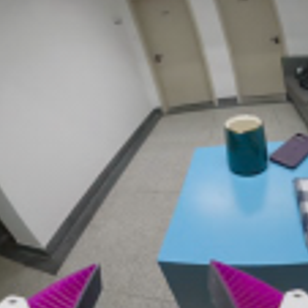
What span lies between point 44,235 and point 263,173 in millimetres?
1770

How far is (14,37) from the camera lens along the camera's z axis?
157.1 centimetres

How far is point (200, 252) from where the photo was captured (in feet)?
1.287

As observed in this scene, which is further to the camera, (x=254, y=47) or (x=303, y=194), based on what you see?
(x=254, y=47)

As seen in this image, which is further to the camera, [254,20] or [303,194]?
[254,20]

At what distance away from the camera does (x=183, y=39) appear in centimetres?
357.6

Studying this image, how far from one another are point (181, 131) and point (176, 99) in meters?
1.136

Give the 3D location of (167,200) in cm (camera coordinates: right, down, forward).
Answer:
(11.7, 39.2, 200.8)

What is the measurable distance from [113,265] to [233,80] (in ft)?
10.348

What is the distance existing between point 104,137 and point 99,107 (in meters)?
0.354

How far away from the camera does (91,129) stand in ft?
8.151

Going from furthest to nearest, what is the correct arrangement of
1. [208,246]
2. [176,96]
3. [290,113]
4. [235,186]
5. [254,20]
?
1. [176,96]
2. [254,20]
3. [290,113]
4. [235,186]
5. [208,246]

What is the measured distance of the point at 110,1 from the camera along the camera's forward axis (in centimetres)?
312.5

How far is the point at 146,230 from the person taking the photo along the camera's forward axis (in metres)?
1.760

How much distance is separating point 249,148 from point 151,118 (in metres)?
3.333

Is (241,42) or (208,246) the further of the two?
(241,42)

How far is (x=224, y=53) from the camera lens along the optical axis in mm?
3320

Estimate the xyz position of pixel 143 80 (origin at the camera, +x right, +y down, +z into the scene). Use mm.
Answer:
(-178, -1250, 3909)

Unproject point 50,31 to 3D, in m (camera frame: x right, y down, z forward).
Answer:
(-1.008, -1.243, 1.978)

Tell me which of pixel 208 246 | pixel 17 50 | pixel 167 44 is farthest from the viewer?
pixel 167 44

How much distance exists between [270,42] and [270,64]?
14.49 inches

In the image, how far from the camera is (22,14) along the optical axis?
1629 mm

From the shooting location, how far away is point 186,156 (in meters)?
2.561
